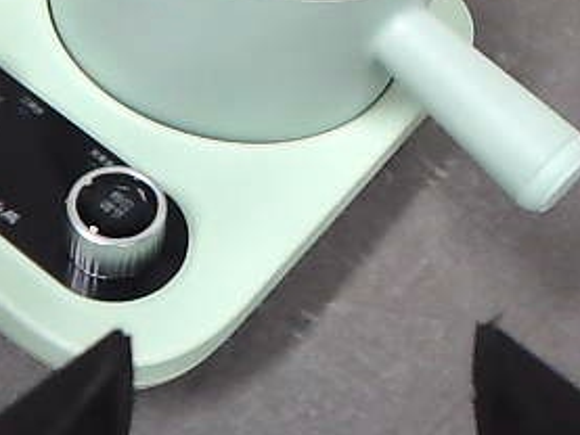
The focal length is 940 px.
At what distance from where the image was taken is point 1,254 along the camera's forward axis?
31.6 centimetres

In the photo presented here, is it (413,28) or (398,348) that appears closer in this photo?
(413,28)

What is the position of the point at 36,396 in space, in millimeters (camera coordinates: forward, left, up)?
(104, 27, -19)

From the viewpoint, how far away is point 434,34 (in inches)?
12.95

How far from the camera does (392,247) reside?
42.4 cm

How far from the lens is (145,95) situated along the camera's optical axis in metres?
0.351

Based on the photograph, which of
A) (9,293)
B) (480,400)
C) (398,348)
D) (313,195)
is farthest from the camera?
(398,348)

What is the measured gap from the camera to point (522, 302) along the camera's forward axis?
42.3 cm

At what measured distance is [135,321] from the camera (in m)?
0.314

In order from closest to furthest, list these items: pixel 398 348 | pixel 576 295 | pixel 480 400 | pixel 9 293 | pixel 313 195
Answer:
pixel 480 400, pixel 9 293, pixel 313 195, pixel 398 348, pixel 576 295

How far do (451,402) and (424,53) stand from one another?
0.147 meters

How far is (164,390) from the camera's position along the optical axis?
364mm

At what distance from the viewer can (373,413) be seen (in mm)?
379

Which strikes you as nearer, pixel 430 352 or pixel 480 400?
pixel 480 400

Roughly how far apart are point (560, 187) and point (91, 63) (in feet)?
0.586

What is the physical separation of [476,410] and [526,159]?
20.2 centimetres

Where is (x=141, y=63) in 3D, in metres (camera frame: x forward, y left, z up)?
(0.338, 0.054, 0.056)

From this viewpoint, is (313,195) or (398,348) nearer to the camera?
(313,195)

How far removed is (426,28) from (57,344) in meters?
0.164

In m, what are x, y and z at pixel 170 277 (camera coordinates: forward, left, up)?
(0.325, 0.041, -0.020)

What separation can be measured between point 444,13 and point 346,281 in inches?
5.18

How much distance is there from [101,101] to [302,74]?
0.081m

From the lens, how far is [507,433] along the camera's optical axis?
0.107 metres
